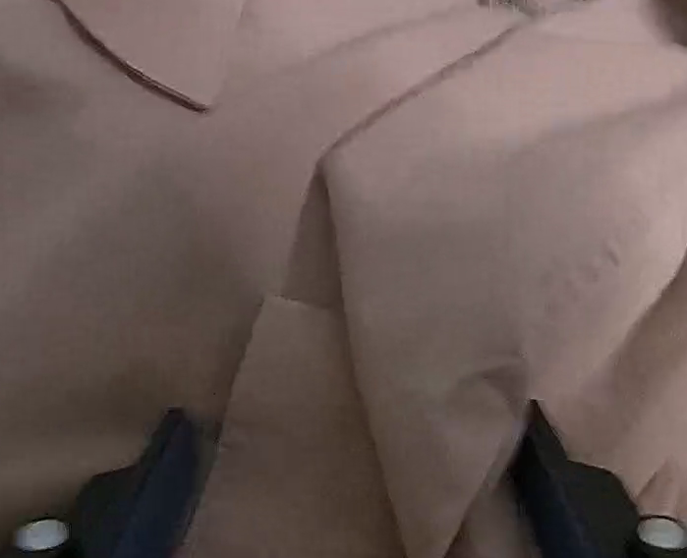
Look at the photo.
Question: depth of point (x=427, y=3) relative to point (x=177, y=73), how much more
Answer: 5.2 centimeters

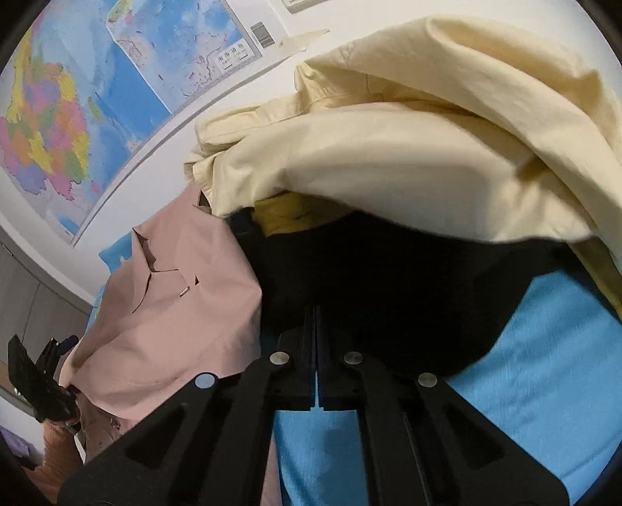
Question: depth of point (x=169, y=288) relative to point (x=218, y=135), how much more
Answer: 15.2 centimeters

